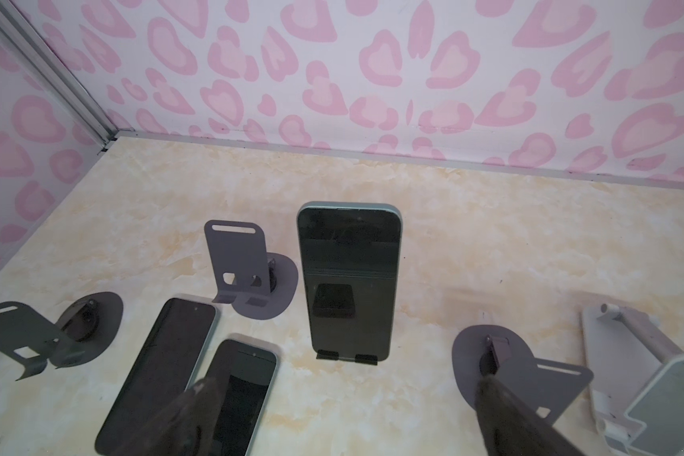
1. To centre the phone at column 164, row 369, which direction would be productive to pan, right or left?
left
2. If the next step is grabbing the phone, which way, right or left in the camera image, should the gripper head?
left
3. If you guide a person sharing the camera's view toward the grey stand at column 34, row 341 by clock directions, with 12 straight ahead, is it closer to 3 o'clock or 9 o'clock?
9 o'clock
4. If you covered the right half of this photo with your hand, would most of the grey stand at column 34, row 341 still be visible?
yes
